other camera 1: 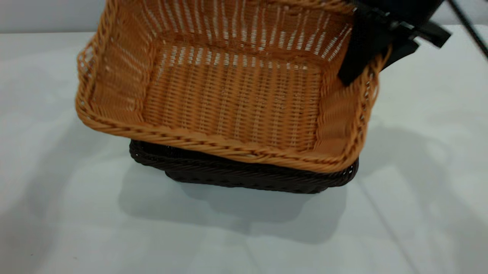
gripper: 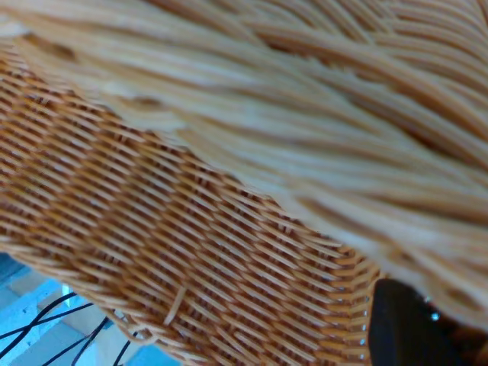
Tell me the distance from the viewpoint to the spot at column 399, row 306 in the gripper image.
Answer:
110 millimetres
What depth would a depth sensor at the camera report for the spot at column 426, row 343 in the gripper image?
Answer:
95 millimetres
